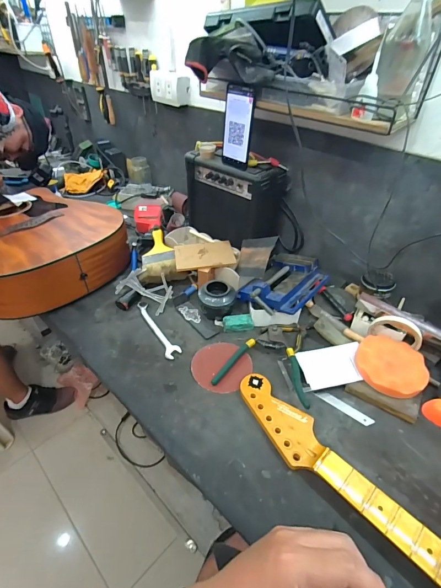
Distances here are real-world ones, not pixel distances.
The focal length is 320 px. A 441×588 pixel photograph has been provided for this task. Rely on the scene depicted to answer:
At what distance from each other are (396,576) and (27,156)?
141.8cm

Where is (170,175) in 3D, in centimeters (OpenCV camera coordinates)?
(-18.2, -42.7, 114.5)

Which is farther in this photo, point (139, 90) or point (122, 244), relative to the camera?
point (139, 90)

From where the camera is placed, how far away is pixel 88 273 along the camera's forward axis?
29.33 inches

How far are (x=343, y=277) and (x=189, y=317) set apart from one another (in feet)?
1.377

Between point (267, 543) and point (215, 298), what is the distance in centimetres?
48.1

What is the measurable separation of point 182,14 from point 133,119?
392 millimetres

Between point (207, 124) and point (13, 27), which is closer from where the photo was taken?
point (207, 124)

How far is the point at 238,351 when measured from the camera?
0.648 meters

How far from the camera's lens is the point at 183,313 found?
732 millimetres

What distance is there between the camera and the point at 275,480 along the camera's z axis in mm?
470

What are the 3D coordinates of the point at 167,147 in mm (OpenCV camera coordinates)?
(-181, -504, 1088)

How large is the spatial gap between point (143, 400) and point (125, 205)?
784 millimetres

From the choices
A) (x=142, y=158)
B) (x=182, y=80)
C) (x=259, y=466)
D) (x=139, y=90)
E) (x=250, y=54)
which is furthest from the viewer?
(x=142, y=158)

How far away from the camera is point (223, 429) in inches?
20.66

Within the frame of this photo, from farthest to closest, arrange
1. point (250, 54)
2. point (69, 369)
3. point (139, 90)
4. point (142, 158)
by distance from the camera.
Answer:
point (69, 369) > point (142, 158) > point (139, 90) > point (250, 54)

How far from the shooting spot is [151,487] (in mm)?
1144

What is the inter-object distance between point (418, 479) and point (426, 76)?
648 mm

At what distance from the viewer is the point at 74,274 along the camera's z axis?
71.9cm

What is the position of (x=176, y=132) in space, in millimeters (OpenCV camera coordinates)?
(-143, -521, 1022)

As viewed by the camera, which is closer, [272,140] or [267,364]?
[267,364]

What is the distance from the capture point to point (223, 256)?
2.637 ft

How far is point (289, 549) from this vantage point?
0.871ft
